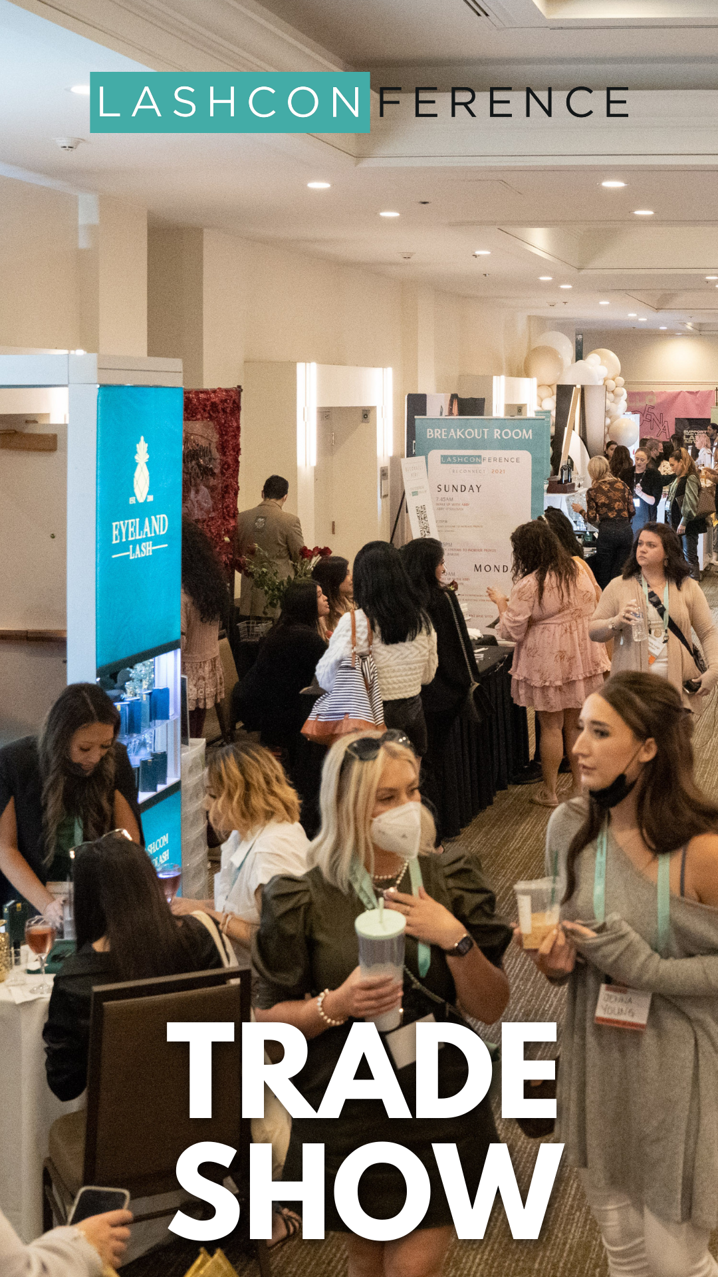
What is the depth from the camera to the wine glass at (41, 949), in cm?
289.3
